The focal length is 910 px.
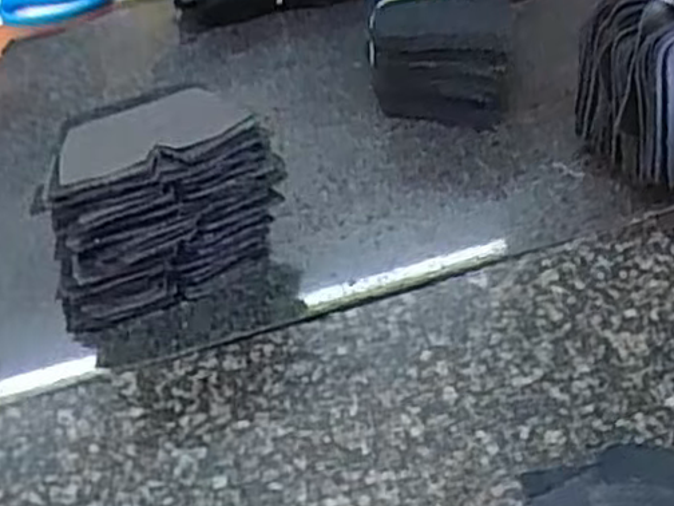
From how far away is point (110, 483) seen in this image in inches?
15.42

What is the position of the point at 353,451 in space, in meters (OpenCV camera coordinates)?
(0.007, 0.084, 0.392)

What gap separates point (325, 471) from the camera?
386mm

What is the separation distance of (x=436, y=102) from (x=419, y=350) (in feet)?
0.618

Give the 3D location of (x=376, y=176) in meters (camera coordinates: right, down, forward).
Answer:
(0.023, -0.045, 0.527)

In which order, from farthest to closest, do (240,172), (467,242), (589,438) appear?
1. (467,242)
2. (240,172)
3. (589,438)

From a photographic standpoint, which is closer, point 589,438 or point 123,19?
point 589,438

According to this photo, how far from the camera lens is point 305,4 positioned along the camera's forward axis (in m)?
0.699

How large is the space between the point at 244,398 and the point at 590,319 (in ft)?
0.553

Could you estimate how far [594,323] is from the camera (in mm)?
435

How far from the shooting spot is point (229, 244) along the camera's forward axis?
46.3 centimetres

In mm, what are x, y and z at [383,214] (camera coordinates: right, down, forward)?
(26, -21, 505)

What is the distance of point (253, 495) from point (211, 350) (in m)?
0.083

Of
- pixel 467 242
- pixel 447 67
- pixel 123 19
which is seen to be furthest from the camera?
pixel 123 19

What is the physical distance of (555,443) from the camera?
387 millimetres

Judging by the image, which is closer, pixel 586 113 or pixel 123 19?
pixel 586 113

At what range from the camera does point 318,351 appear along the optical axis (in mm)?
435

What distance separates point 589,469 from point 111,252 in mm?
233

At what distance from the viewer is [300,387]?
0.420 metres

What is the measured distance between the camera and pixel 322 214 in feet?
1.670

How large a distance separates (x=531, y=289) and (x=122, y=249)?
0.198m

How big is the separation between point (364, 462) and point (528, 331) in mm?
104

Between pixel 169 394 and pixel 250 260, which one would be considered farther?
pixel 250 260
